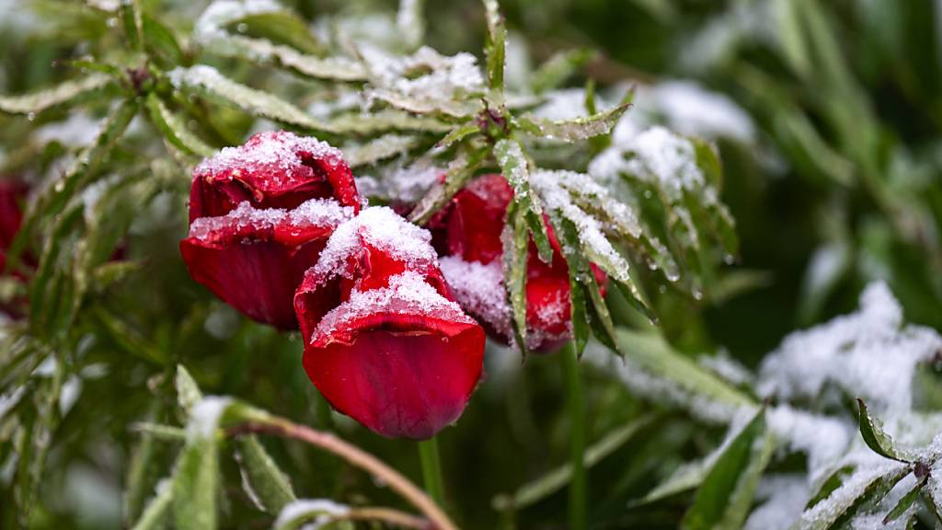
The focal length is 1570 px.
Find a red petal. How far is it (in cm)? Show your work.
Pixel: (398, 370)
Endpoints: (306, 370), (479, 370)
Apparent size = 479 - 306 = 173 px
True size ≈ 4.9 cm
Distance = focal length × true size / apparent size = 1570 × 4.9 / 173 = 44.5 cm
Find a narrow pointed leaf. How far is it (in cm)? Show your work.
Pixel: (243, 97)
Endpoints: (173, 71), (331, 129)
Apparent size = √((331 - 173)² + (129 - 71)²) = 168 px
True size ≈ 5.5 cm
Distance = focal length × true size / apparent size = 1570 × 5.5 / 168 = 51.4 cm
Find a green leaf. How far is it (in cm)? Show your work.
Pixel: (73, 178)
Endpoints: (6, 261), (134, 103)
Apparent size = √((134 - 6)² + (261 - 103)²) = 203 px
True size ≈ 6.7 cm
Distance = focal length × true size / apparent size = 1570 × 6.7 / 203 = 51.8 cm
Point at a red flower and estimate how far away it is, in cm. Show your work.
Pixel: (387, 328)
Endpoints: (348, 223), (427, 436)
Apparent size = √((427 - 348)² + (436 - 223)²) = 227 px
True size ≈ 6.4 cm
Distance = focal length × true size / apparent size = 1570 × 6.4 / 227 = 44.3 cm
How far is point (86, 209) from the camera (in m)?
0.568
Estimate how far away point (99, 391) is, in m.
0.600
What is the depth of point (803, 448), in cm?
55.9
